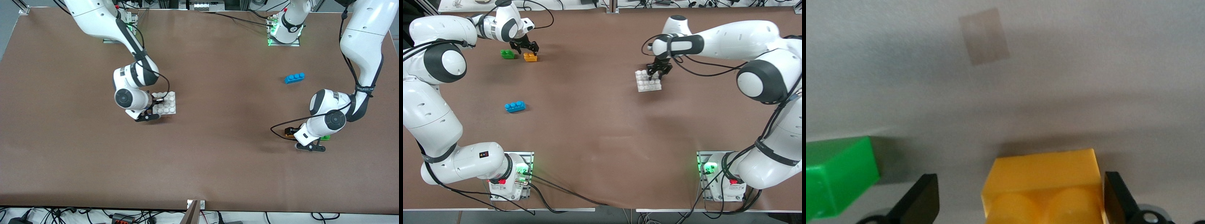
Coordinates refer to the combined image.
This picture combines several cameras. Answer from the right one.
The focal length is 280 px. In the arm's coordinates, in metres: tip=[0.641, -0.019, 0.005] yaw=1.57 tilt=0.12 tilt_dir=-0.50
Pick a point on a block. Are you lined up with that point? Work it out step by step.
Block: at (1045, 184)
Where the gripper would land: (1022, 178)
Gap right in the picture ~ 0.014 m
Gap up in the picture ~ 0.007 m (measured in the arm's xy plane; from this camera angle, the point appears below the landing spot)
Picture right, in the arm's axes = (cos(yaw), sin(yaw)) = (cos(1.57), sin(1.57)) = (0.001, 1.000)
Picture up, in the arm's axes = (-sin(yaw), cos(yaw)) = (-1.000, 0.001)
Move = gap right * picture right + gap up * picture up = 0.014 * (0.001, 1.000) + 0.007 * (-1.000, 0.001) = (-0.007, 0.014) m
Target = tip + move = (0.641, -0.019) + (-0.007, 0.014) = (0.634, -0.005) m
Distance to move = sqrt((-0.007)**2 + 0.014**2) = 0.016 m
Lined up (within 0.02 m)? 0.016 < 0.02, so yes
